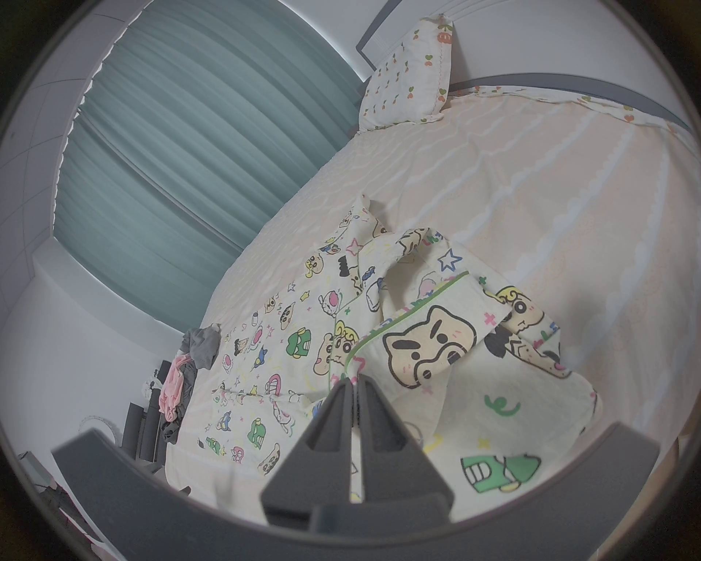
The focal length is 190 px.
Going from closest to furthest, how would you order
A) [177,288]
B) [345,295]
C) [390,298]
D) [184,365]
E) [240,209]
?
1. [390,298]
2. [345,295]
3. [184,365]
4. [240,209]
5. [177,288]

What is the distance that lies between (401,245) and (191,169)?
1.762 meters

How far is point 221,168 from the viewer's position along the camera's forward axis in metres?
1.141

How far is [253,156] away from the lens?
1168mm

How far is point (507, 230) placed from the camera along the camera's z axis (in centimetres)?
14.6

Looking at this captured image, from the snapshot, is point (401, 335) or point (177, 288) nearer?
point (401, 335)

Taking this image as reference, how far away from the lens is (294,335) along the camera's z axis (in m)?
0.281

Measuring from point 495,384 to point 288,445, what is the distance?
8.32 inches

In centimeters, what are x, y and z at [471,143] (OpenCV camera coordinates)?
(20.7, -23.4, 24.4)

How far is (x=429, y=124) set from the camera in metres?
0.416

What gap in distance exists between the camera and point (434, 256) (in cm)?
19.0

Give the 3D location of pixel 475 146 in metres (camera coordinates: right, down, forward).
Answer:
(0.205, -0.219, 0.233)

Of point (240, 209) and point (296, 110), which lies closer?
point (296, 110)

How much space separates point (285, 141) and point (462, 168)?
4.702ft

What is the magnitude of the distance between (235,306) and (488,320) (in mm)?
733

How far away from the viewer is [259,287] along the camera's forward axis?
526 mm

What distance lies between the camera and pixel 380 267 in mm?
177

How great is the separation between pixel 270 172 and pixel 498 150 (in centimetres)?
150.7

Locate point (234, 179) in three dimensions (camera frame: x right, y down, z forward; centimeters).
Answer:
(-90.2, -78.7, 122.6)

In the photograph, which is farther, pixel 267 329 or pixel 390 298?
pixel 267 329

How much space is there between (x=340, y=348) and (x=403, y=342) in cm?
7.9

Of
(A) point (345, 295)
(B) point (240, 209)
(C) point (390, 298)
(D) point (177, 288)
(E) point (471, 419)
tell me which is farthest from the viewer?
(D) point (177, 288)

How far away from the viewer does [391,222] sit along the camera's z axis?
0.894 feet
